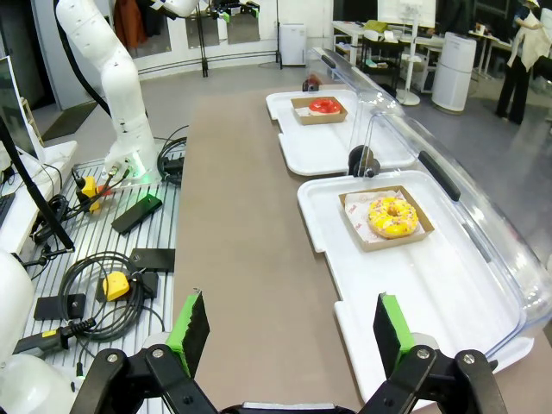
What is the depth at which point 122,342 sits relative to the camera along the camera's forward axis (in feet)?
1.797

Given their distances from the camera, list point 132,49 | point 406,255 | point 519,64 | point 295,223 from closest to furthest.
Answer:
point 406,255, point 295,223, point 519,64, point 132,49

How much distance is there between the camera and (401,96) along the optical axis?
3.047 metres

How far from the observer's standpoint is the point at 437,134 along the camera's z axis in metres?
2.568

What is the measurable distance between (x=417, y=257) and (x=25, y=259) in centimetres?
99.2

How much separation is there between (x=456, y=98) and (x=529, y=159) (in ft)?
3.357

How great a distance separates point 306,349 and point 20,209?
3.136 feet

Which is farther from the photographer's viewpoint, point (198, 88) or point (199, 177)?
point (198, 88)

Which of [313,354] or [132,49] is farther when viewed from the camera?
[132,49]

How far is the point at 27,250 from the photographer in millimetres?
707

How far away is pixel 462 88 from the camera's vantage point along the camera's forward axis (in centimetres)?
274.2

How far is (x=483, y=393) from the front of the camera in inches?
2.55

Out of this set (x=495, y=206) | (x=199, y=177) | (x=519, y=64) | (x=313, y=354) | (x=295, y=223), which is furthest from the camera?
(x=519, y=64)

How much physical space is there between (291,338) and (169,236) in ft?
1.537

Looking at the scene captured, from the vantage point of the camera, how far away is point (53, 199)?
0.806m

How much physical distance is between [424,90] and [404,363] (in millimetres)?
4043

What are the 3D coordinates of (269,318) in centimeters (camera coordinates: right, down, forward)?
(-1.1, 15.4, 44.3)

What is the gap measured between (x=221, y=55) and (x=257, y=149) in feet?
11.619

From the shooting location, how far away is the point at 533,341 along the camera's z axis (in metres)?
0.339

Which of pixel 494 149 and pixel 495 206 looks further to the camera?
pixel 494 149

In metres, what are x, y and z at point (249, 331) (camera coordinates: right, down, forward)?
(-0.039, 0.169, 0.427)

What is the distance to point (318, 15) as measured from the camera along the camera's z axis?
344.5cm

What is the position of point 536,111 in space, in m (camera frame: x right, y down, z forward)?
(3.839, -1.516, 3.295)
